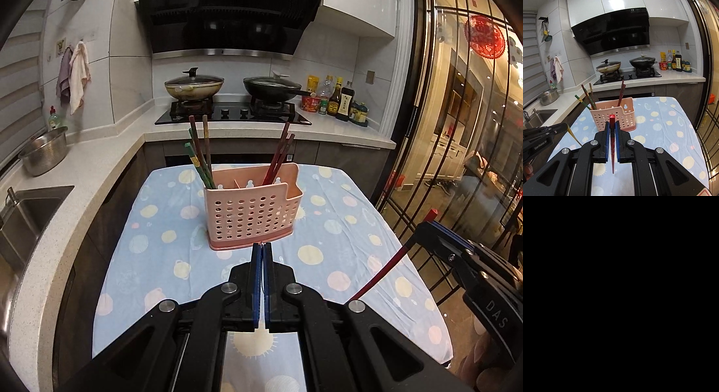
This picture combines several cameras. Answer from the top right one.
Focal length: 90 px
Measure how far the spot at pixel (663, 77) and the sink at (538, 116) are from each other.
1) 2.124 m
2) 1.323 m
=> 2)
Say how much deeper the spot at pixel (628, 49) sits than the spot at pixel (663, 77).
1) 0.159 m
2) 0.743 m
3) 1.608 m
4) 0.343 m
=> 4)
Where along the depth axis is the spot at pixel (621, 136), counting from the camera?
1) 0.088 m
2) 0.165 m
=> 1)
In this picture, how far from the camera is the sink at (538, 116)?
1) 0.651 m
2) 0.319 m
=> 1)
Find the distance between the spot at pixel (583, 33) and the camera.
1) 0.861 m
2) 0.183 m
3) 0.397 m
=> 1)
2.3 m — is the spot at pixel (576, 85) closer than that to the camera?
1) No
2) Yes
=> 2)
